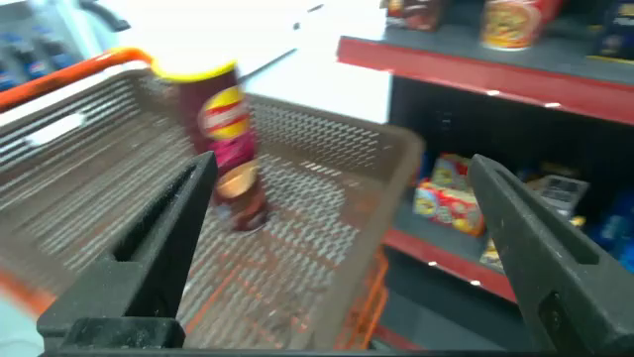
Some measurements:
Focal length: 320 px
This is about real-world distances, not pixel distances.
| Distance (the spot at pixel (89, 29), the spot at pixel (76, 247)) | 54.3 in |
| the basket seen at (327, 129) depth (from camera) | 17.6 in |
| sensor-to-spot at pixel (612, 113) distance | 15.9 in |
| farther from lens, the spot at pixel (578, 59) or the spot at pixel (83, 20) | the spot at pixel (83, 20) |
| the spot at pixel (62, 185) camera distance | 18.2 in |
